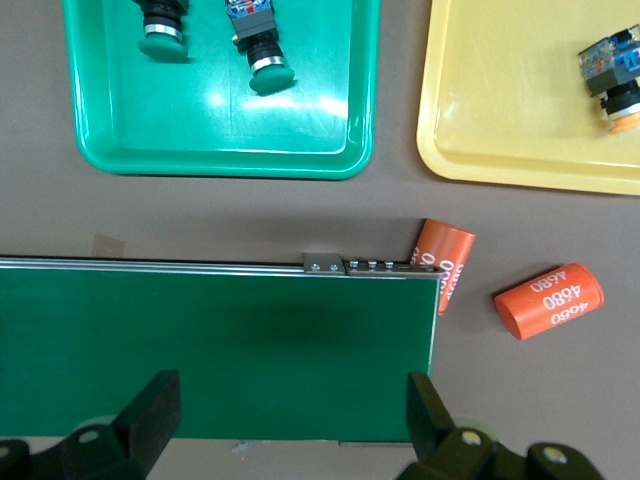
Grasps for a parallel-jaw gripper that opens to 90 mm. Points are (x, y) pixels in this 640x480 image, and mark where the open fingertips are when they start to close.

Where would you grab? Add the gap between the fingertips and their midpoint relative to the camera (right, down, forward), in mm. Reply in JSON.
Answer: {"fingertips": [[500, 270], [528, 341]], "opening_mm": 83, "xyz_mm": [189, 64, 378]}

